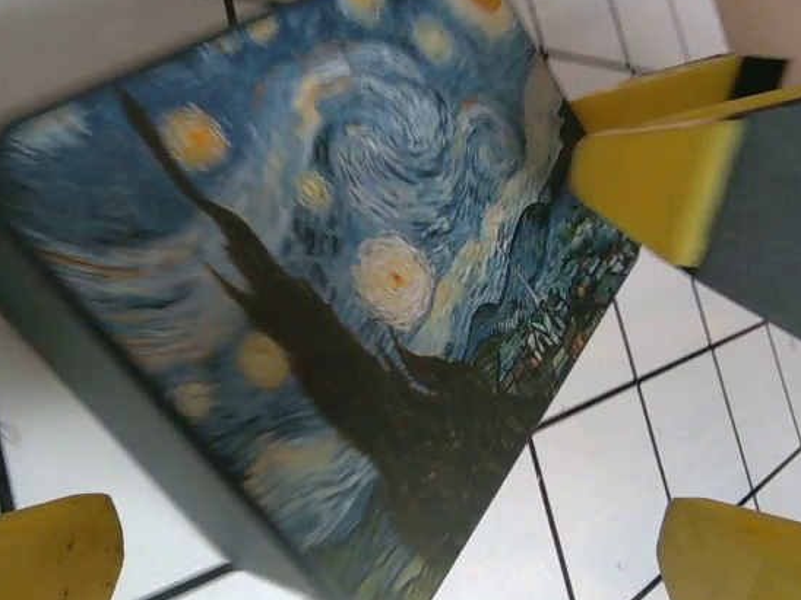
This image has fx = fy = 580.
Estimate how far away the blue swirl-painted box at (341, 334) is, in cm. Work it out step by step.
Physical span ≈ 13.0 cm
Edge pixels: (208, 39), (448, 570)
Apparent span = √((448 − 208)² + (570 − 39)²) = 583 px
Distance from the camera = focal length × physical span / apparent span = 580 × 13.0 / 583 = 12.9 cm
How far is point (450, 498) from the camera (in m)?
0.138
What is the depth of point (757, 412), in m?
0.411
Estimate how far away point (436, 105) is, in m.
0.161
